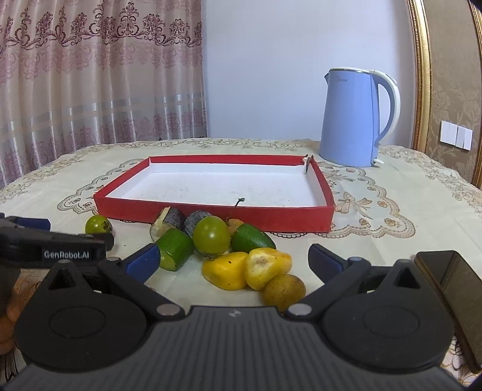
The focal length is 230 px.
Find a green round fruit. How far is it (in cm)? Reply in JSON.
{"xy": [211, 238], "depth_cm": 18.7}
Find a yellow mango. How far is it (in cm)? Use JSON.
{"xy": [225, 272], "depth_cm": 17.3}
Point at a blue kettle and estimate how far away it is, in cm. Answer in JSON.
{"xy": [352, 136], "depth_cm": 45.2}
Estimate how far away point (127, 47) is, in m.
0.880
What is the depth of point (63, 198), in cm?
35.2
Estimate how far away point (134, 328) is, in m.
0.046
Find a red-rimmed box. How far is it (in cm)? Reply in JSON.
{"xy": [286, 197], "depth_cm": 33.0}
